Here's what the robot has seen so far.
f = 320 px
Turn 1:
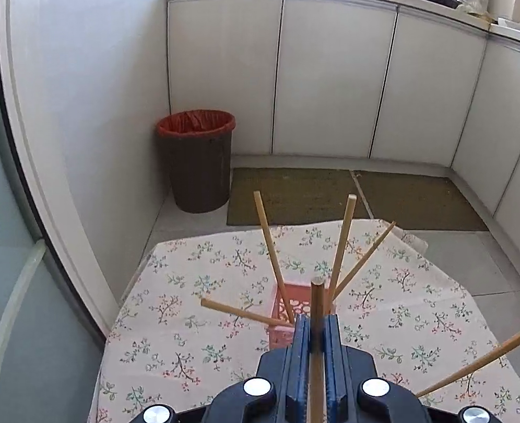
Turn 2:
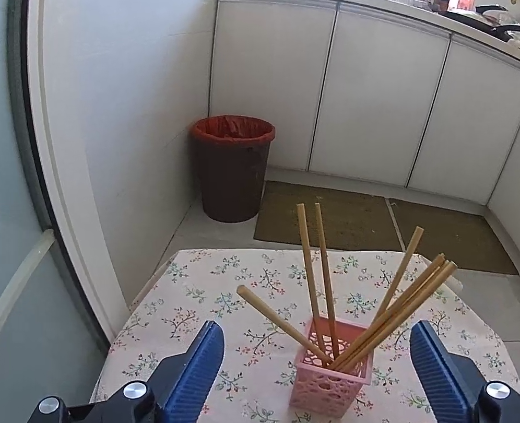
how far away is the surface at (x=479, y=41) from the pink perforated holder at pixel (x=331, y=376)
1.169 meters
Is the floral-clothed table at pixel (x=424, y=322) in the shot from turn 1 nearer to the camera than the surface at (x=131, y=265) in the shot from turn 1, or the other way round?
The floral-clothed table at pixel (x=424, y=322) in the shot from turn 1
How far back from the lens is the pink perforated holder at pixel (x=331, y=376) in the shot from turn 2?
0.269 meters
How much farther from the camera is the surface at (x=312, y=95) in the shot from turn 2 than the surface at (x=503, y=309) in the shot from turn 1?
0.342 meters
